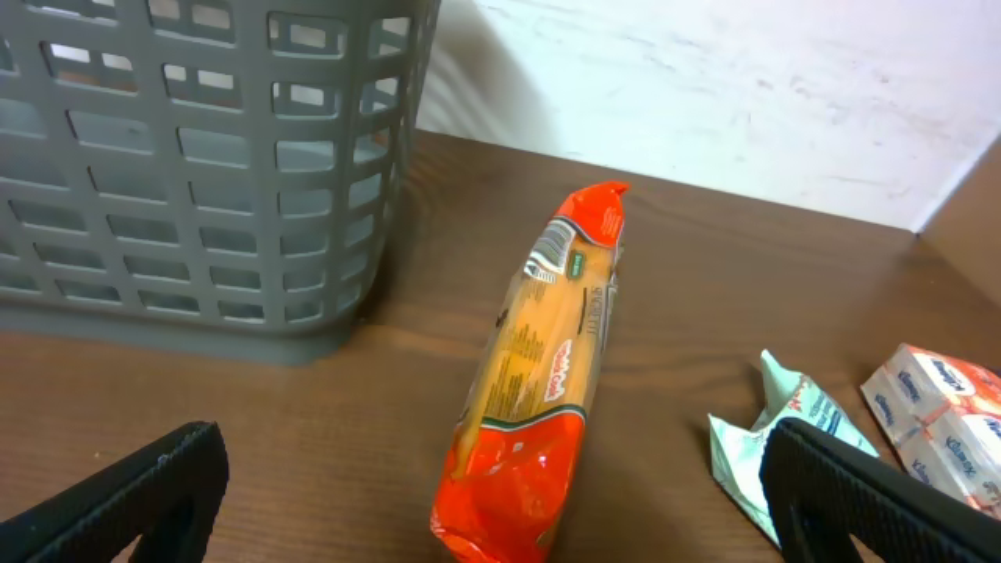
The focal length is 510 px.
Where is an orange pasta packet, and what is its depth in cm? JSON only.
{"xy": [520, 430], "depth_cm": 22.7}
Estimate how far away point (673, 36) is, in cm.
52.1
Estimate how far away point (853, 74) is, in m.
0.53
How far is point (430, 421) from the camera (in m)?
0.28
